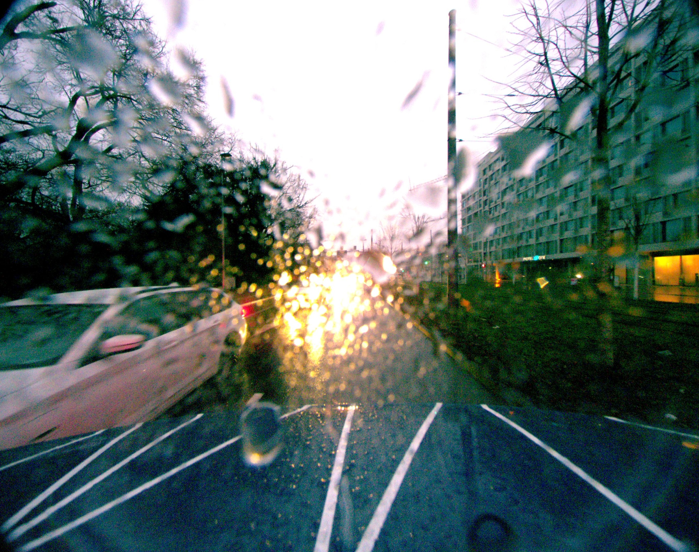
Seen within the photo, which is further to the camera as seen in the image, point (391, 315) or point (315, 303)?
point (315, 303)

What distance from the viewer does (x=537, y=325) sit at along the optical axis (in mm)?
7490

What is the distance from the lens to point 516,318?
875 centimetres

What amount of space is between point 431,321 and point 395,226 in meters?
16.3

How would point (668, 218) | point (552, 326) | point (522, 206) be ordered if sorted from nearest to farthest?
point (552, 326), point (668, 218), point (522, 206)

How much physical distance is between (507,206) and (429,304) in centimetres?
5826

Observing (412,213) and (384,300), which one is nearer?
(412,213)

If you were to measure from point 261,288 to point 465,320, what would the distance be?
15609mm

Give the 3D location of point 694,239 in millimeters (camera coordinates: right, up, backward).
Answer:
(35588, 3752, -25629)

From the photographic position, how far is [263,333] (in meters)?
7.73

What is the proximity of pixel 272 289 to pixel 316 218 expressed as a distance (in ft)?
44.6

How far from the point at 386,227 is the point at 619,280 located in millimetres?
29032

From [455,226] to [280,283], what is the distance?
24163 mm

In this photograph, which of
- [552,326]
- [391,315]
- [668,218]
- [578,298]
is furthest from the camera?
[668,218]

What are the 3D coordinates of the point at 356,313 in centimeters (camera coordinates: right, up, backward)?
(30, -164, -1109)

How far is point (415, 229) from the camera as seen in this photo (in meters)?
13.8

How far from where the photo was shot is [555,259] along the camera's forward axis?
46.6 meters

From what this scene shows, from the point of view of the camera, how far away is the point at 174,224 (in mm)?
13081

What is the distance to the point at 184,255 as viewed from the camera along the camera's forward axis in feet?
40.9

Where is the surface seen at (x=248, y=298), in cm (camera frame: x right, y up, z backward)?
(-683, -153, -1747)

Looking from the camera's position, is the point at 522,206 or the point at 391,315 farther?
the point at 522,206

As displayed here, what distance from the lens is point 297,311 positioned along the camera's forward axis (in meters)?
13.0

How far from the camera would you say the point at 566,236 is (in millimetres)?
41776
